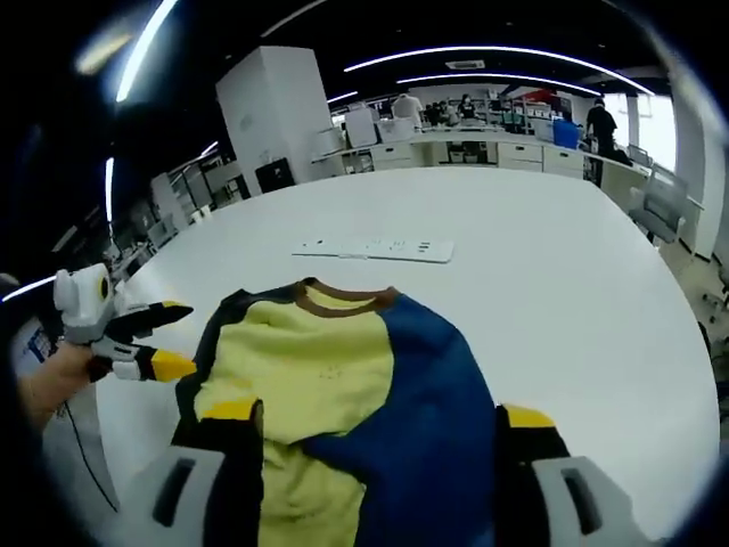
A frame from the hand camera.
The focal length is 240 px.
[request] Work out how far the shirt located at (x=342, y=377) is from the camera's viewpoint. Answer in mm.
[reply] About 206 mm
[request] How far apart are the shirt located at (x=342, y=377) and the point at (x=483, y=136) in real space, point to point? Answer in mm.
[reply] About 2427 mm
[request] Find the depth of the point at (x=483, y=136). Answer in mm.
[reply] About 1736 mm
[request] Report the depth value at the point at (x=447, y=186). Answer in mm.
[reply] About 574 mm
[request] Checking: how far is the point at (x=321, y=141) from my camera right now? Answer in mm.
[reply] About 1990 mm
